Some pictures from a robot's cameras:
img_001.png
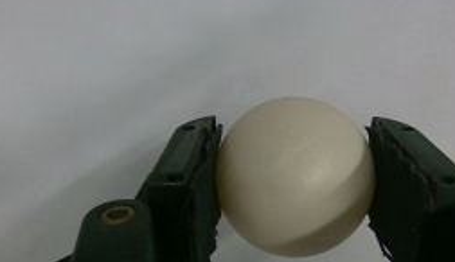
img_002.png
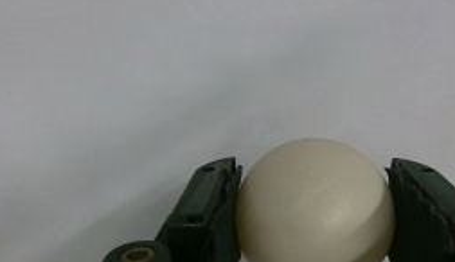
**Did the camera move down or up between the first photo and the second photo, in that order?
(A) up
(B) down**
(A) up

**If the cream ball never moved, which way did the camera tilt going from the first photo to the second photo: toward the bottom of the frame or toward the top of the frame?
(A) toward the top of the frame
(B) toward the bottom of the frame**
(A) toward the top of the frame

